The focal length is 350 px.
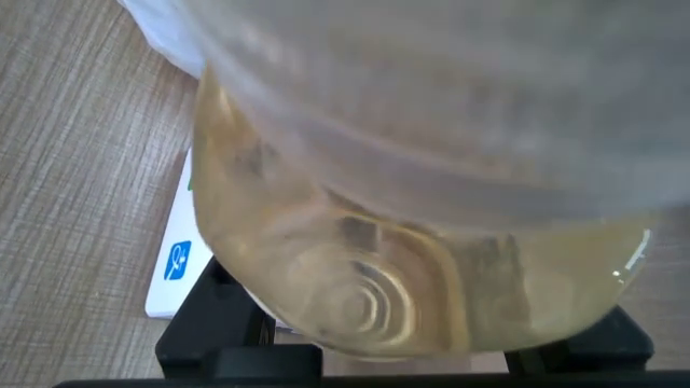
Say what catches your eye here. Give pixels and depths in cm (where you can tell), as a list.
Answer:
- scanner (178, 264): 16.3 cm
- bottle (431, 194)

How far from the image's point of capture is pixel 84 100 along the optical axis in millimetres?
173

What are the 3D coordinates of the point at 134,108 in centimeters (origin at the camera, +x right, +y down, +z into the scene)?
(-11.3, -4.5, 18.9)

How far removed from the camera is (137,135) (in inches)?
7.39

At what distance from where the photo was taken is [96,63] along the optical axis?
180mm

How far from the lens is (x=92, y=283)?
159mm

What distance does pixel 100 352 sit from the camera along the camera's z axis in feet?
0.511

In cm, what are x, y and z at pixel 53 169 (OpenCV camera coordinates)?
(-13.1, -1.0, 15.7)

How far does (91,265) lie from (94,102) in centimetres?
8.0

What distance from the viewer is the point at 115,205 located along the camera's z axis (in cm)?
17.3

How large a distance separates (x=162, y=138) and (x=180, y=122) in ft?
0.053

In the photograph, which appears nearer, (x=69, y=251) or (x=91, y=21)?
(x=69, y=251)

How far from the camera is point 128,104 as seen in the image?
0.616ft

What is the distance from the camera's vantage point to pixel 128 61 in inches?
7.58

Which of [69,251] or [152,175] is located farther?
[152,175]

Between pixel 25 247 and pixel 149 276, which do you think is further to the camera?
pixel 149 276

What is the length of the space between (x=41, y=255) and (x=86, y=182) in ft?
0.121
